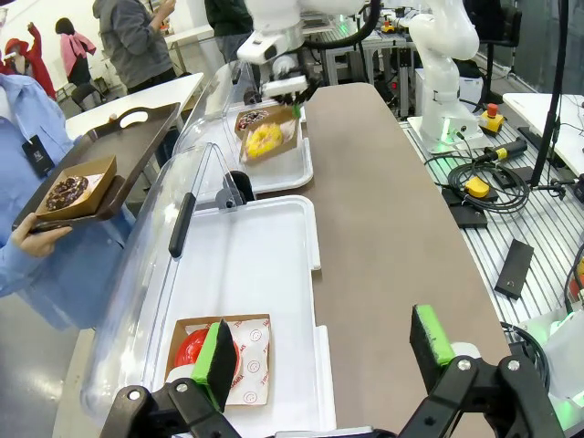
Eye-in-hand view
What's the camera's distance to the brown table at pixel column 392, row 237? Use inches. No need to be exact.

21 inches

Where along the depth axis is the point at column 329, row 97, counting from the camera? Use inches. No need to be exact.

39 inches

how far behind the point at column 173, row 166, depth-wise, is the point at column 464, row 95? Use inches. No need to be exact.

59 inches

